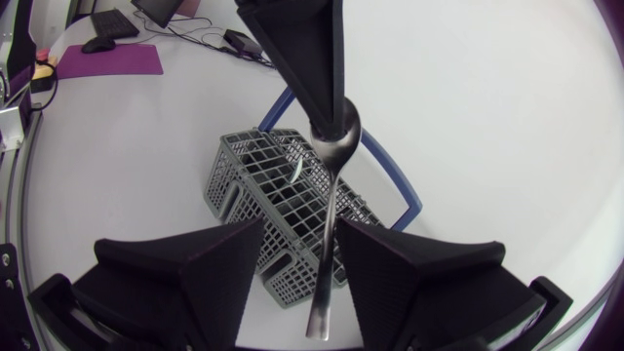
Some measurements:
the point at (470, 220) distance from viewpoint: 54.3 centimeters
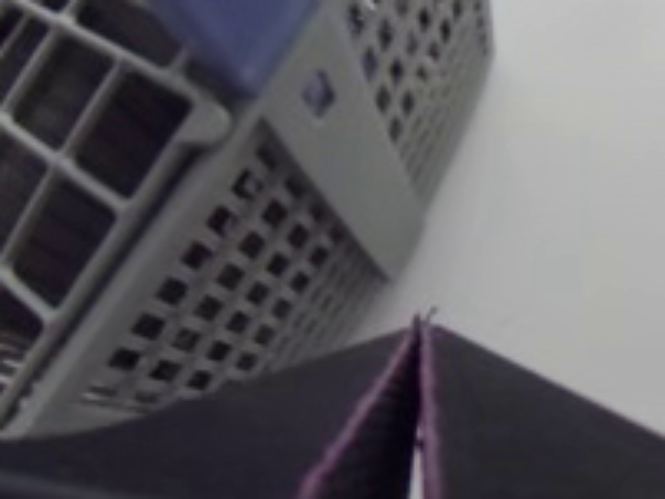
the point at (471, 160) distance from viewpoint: 22.1 centimeters
